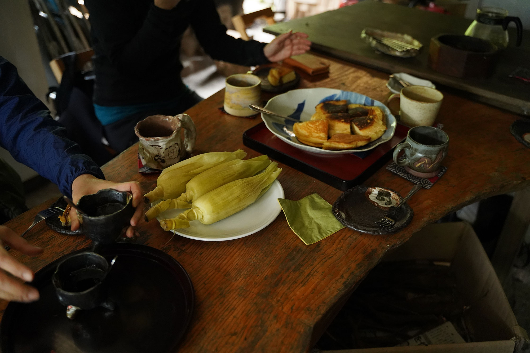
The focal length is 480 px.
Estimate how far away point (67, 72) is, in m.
1.397
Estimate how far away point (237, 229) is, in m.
0.801
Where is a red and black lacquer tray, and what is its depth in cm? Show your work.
Position in the image: (323, 164)
Edges: (244, 144), (385, 162)
Apparent size = √((385 - 244)² + (162 - 144)²) = 142 px
Physical size ≈ 27.9 cm
Distance = focal length × physical size / apparent size = 480 × 27.9 / 142 = 94.3 cm
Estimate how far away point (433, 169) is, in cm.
91.1
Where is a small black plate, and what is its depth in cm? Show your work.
Position in the image: (369, 210)
Edges: (332, 205), (413, 214)
Apparent size = √((413 - 332)² + (214 - 205)²) = 81 px
Physical size ≈ 14.1 cm
Distance = focal length × physical size / apparent size = 480 × 14.1 / 81 = 83.6 cm
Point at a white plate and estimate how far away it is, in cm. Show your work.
Position in the image: (307, 109)
Edges: (261, 113), (394, 121)
Apparent size = √((394 - 261)² + (121 - 113)²) = 133 px
Physical size ≈ 29.8 cm
Distance = focal length × physical size / apparent size = 480 × 29.8 / 133 = 107.5 cm
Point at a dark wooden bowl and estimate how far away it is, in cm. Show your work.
Position in the image: (462, 56)
Edges: (428, 51), (496, 61)
Apparent size = √((496 - 428)² + (61 - 51)²) = 69 px
Physical size ≈ 17.0 cm
Distance = focal length × physical size / apparent size = 480 × 17.0 / 69 = 118.3 cm
